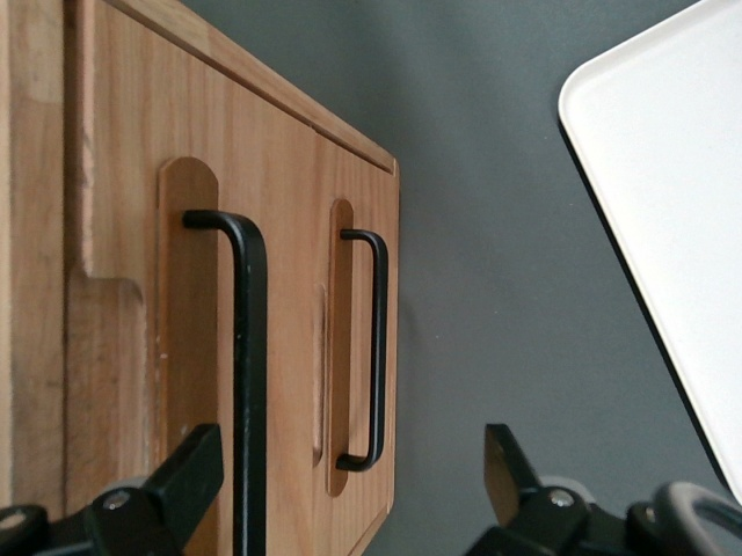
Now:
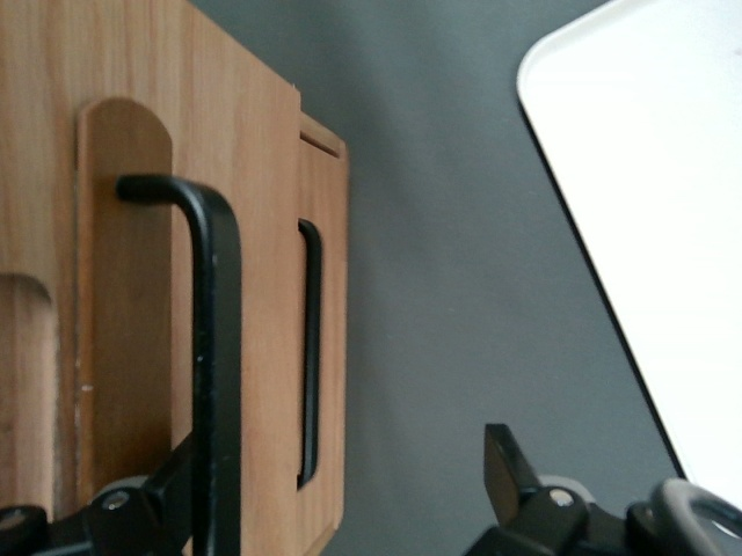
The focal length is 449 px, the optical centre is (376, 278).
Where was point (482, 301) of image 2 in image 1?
[525, 304]
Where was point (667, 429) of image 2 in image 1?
[701, 423]
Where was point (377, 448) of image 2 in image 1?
[425, 439]
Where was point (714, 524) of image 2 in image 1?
on the gripper
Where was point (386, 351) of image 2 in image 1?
[434, 349]
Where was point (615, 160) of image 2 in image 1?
[649, 174]
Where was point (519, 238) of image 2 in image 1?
[560, 245]
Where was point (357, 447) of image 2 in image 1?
[407, 438]
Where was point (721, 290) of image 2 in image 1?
out of view
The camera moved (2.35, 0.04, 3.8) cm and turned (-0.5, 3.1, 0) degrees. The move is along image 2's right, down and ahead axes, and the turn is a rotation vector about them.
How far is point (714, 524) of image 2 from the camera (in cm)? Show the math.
In image 1: it moves with the camera, so can't triangulate
Estimated depth ≈ 9.7 cm
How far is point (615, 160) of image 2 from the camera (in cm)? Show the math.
In image 1: (649, 174)
Lens distortion: small
Without the rotation = (649, 174) rotated by (0.5, -3.1, 0) degrees = (617, 173)
Shift in y = 173 − 160 = 13 px
Pixels from centre = 173 − 278 = -105 px
Depth = (focal length × move down − pixels from centre × move ahead) ÷ shift = (449 × 0.04 − (-105) × 3.8) ÷ 13 = (17.96 − (-399)) ÷ 13 = 416.96 ÷ 13 = 32.1 cm
